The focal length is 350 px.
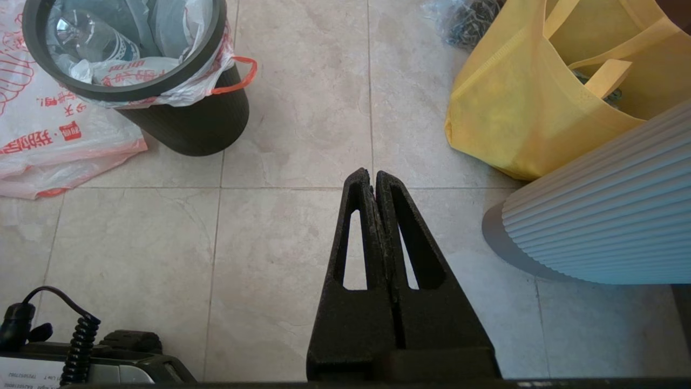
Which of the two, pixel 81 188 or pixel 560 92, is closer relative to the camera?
pixel 560 92

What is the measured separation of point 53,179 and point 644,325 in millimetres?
1154

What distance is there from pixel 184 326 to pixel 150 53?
0.476m

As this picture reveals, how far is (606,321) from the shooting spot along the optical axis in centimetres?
63.7

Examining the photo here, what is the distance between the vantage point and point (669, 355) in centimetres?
62.0

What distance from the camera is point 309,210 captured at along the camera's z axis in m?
0.685

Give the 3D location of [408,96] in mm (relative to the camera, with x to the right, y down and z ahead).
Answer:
(135, -214, 748)

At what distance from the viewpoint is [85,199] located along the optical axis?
0.674 m

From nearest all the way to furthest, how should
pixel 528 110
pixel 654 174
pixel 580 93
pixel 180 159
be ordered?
pixel 654 174 → pixel 580 93 → pixel 528 110 → pixel 180 159

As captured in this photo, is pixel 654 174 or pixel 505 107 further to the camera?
pixel 505 107

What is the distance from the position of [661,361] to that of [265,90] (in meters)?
0.916

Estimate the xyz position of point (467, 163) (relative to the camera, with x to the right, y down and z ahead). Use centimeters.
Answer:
(25.1, -6.7, 71.6)

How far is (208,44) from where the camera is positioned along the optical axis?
0.459m

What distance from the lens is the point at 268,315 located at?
62.7 centimetres

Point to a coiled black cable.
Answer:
(78, 343)

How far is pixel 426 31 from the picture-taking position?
78.2 centimetres

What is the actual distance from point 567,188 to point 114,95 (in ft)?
1.882

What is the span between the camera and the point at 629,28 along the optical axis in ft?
1.409
